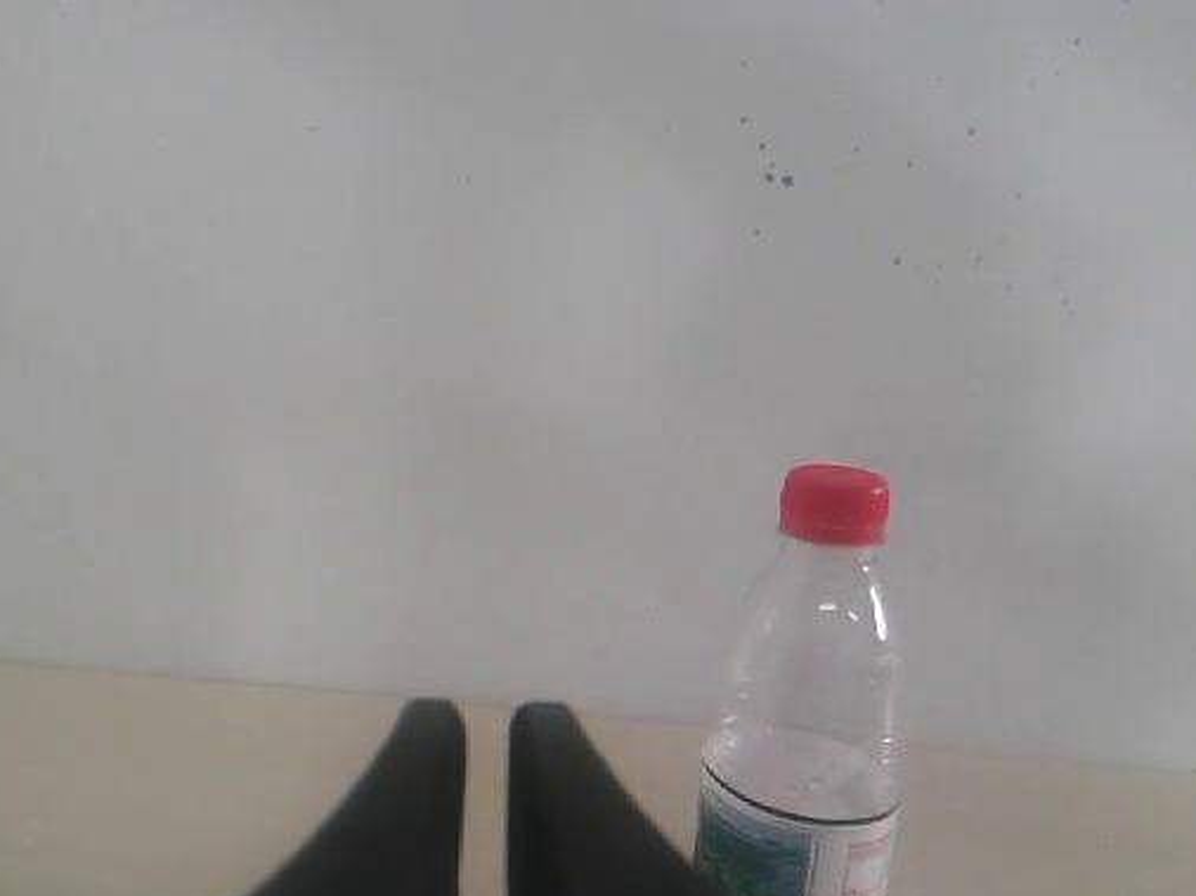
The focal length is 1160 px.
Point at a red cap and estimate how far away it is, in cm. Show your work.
Position in the image: (828, 502)
Edges: (780, 499), (888, 510)
Apparent size = sqrt((888 - 780)^2 + (510 - 499)^2) = 109 px
True size: about 3.3 cm
Distance from the camera = focal length * true size / apparent size = 1160 * 3.3 / 109 = 35.1 cm
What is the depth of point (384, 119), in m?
0.632
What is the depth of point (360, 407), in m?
0.677
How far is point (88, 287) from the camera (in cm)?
67.0
